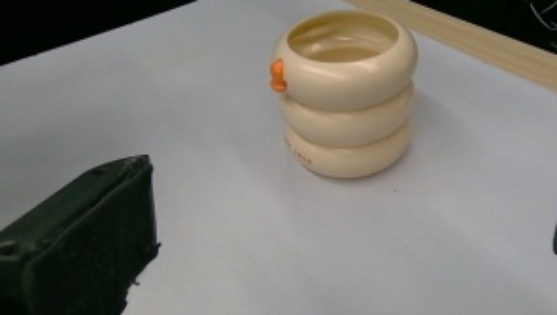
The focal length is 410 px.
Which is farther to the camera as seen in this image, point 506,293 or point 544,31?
point 544,31

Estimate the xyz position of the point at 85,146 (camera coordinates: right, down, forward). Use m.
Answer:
(-0.178, -0.011, 0.396)

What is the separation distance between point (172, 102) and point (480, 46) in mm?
356

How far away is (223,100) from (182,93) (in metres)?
0.05

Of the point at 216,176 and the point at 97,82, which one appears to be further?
the point at 97,82

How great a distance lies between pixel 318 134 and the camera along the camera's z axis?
0.937ft

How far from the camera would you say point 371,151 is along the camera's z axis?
0.29 metres

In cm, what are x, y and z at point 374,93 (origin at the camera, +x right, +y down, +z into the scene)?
(6.2, -4.1, 25.7)

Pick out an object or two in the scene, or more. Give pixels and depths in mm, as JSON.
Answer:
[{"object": "holder", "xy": [348, 95], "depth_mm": 256}]

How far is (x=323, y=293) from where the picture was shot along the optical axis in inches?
9.96

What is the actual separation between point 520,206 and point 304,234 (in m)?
0.15

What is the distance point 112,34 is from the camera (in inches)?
22.40

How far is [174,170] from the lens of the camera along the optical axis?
353 millimetres

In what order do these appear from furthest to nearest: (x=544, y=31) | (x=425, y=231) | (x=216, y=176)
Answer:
1. (x=544, y=31)
2. (x=216, y=176)
3. (x=425, y=231)

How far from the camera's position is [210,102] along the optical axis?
420 mm

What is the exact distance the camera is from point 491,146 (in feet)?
1.04

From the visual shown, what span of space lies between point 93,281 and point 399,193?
257 millimetres

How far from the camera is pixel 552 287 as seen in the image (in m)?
0.23
